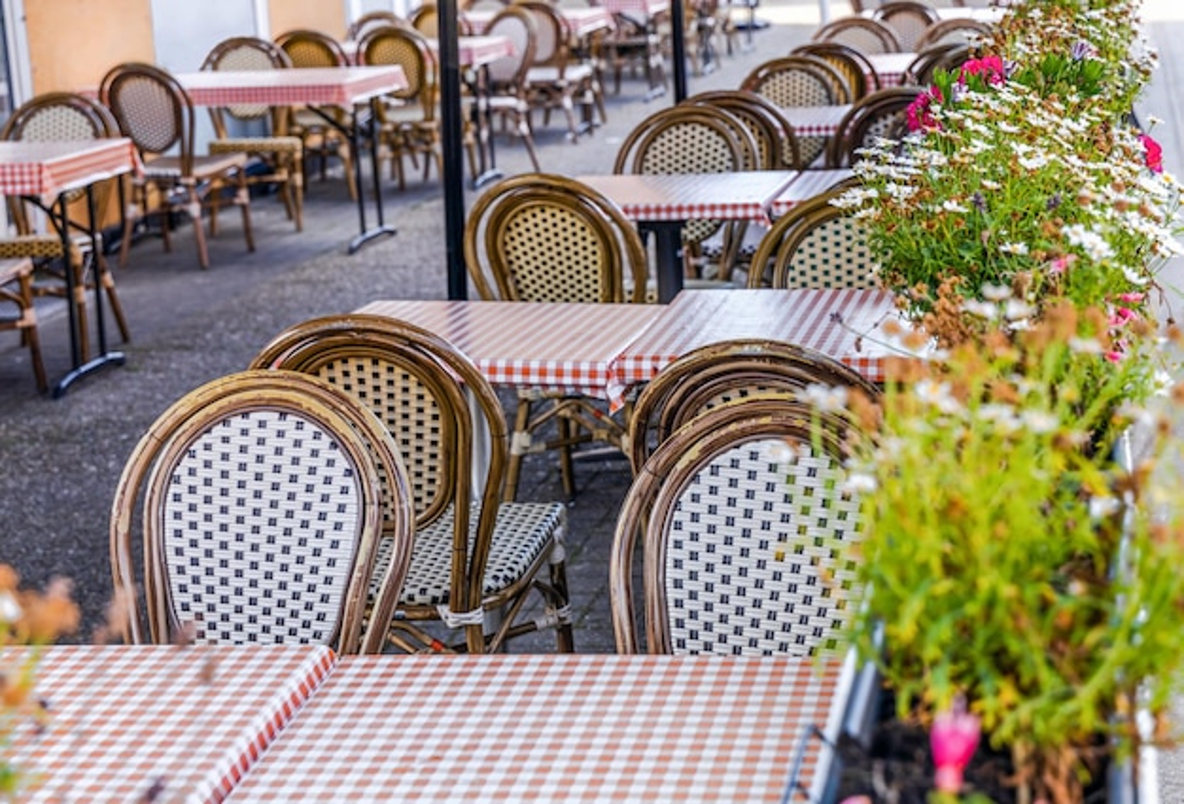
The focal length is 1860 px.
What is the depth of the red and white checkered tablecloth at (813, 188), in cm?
576.4
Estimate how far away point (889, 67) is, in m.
8.48
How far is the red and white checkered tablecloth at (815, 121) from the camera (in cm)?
712.9
